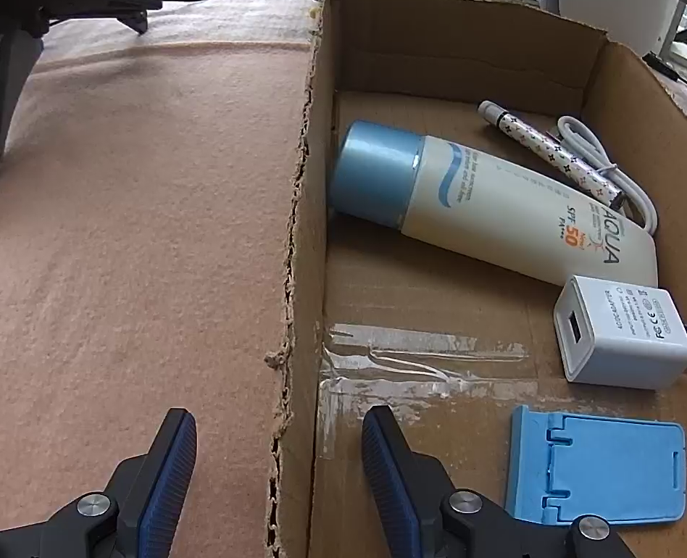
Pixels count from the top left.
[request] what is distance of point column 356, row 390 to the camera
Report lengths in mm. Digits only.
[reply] 137
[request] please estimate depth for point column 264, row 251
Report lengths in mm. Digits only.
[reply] 171
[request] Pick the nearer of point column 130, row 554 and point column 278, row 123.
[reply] point column 130, row 554
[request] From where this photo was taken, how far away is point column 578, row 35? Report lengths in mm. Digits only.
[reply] 196
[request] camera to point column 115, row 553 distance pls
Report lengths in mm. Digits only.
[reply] 60
